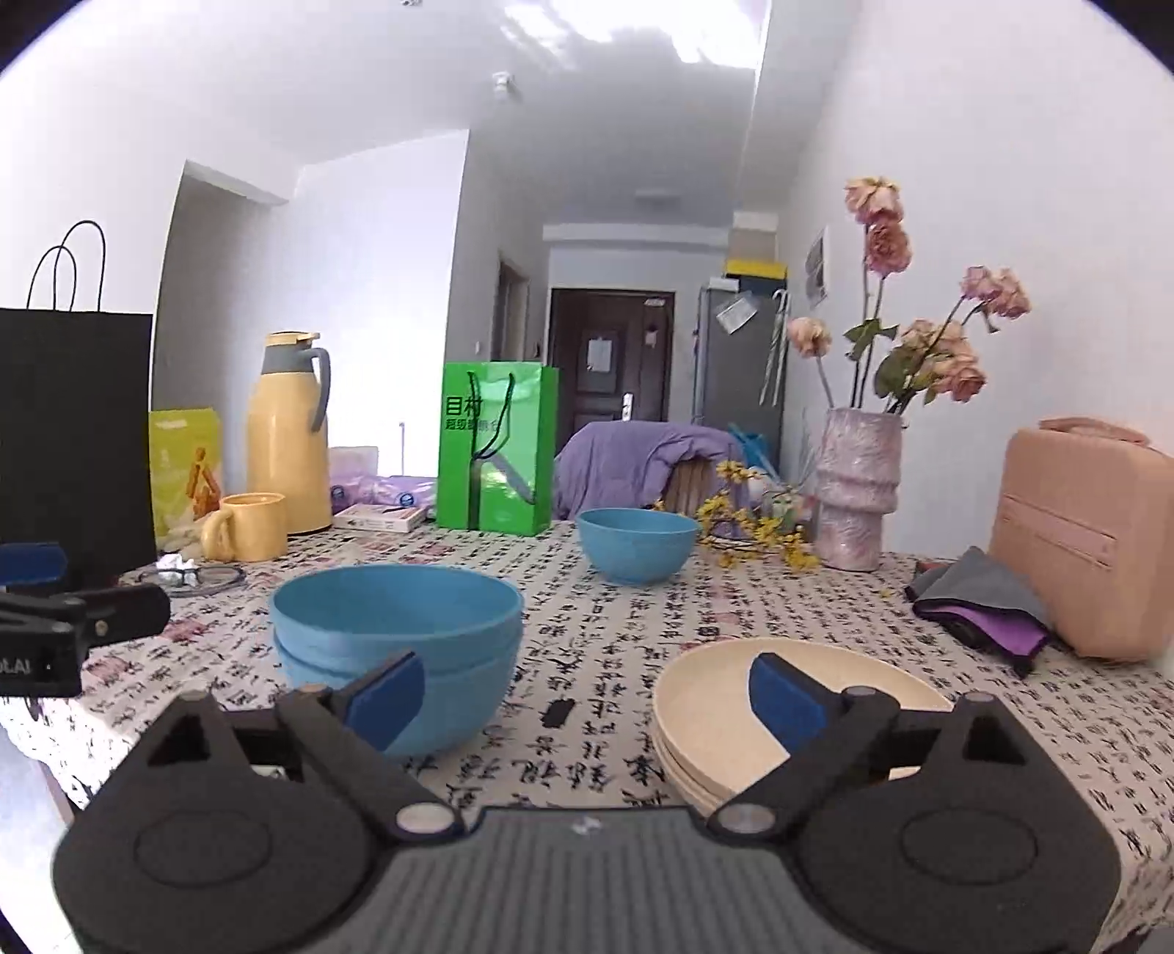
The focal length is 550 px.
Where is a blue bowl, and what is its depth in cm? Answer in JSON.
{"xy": [637, 548], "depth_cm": 58.9}
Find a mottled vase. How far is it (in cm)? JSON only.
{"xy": [858, 472], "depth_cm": 70.8}
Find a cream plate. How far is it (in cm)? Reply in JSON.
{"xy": [711, 733], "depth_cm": 32.0}
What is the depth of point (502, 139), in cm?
274.0
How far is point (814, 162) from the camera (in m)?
2.092
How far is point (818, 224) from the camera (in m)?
2.177
